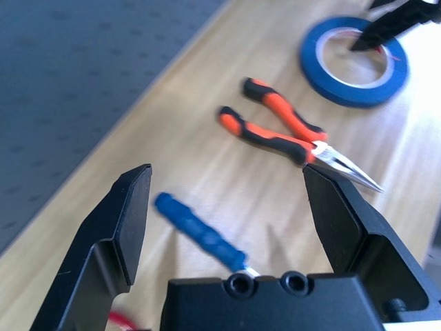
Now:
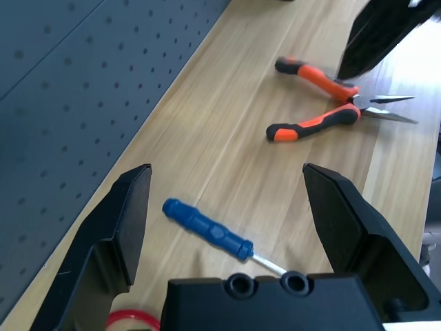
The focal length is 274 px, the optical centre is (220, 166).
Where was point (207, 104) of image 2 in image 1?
[216, 87]
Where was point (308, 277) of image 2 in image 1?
on the gripper
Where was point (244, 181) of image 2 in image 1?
[246, 183]
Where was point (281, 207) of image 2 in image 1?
[282, 217]
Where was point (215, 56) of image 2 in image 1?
[232, 32]
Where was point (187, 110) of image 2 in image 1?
[193, 91]
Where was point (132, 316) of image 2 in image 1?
hidden
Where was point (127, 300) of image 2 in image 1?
hidden
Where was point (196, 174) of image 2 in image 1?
[194, 165]
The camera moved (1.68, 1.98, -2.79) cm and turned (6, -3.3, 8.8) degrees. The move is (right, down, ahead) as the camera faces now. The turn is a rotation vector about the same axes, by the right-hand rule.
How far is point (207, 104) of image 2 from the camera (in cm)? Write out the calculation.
Match in image 1: (216, 87)
Lens distortion: small
Corrected for the turn = (216, 87) rotated by (-6, 3.3, -8.8) degrees = (222, 117)
Shift in x = 222 - 207 = 15 px
Pixels from centre = 222 - 220 = 2 px
Depth = (focal length * move right - pixels from centre * move ahead) / shift = (274 * 1.68 - 2 * (-2.79)) / 15 = (460.32 - (-5.58)) / 15 = 465.9 / 15 = 31.1 cm
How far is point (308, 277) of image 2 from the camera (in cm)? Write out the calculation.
Match in image 1: it moves with the camera, so can't triangulate
Depth by eye ≈ 6.3 cm
